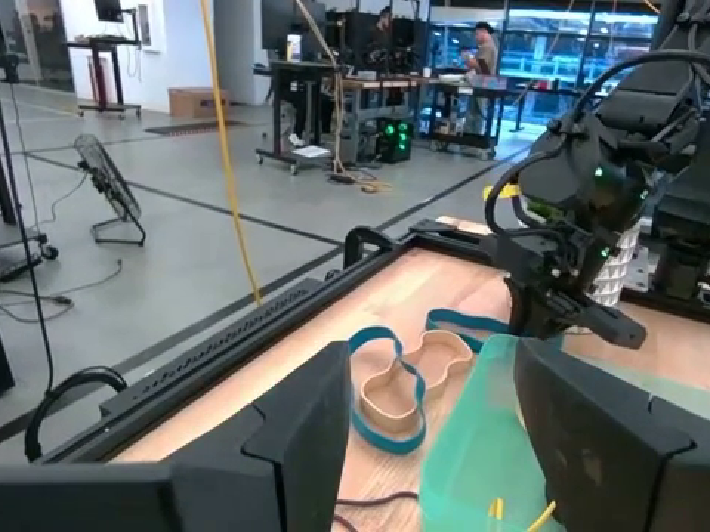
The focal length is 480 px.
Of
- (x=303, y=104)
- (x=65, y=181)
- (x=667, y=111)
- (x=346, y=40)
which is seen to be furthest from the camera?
(x=303, y=104)

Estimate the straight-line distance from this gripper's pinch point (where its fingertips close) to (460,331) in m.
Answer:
0.427

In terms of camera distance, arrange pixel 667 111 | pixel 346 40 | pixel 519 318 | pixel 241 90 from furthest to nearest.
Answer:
pixel 241 90 → pixel 346 40 → pixel 519 318 → pixel 667 111

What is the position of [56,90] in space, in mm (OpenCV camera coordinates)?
(-3790, -2234, 6322)

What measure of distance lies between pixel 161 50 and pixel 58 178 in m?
2.839

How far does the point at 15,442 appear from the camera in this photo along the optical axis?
4.779ft

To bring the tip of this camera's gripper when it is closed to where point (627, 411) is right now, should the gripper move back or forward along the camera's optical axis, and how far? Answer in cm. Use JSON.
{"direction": "back", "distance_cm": 4.2}

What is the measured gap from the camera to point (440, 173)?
4.978 m

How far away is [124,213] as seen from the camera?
9.741 feet

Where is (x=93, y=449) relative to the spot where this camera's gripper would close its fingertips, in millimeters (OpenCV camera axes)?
(-193, 104, 223)

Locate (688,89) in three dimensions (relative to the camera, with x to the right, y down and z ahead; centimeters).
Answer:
(28.0, -14.9, 38.3)

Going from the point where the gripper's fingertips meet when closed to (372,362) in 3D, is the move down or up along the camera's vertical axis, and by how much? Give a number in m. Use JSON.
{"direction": "down", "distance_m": 0.073}

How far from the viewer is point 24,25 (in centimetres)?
580.9

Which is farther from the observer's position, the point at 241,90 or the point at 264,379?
the point at 241,90

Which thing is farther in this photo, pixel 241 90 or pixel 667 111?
pixel 241 90

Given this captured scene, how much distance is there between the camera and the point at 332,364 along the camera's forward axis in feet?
0.301

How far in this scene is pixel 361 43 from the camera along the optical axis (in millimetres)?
4583

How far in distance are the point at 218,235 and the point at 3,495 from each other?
3.163 m

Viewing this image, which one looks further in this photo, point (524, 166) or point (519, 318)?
point (519, 318)

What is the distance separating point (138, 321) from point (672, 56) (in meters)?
2.147

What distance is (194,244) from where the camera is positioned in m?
2.932

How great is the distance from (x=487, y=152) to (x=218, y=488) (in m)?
5.897

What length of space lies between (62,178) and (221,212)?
148.6cm

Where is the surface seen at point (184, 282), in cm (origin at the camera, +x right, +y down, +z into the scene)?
(-85.4, 8.6, 246.0)

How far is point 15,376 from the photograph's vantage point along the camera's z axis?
1.732 metres

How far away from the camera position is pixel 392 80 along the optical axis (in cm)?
473.5

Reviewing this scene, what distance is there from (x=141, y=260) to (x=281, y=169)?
2.325 meters
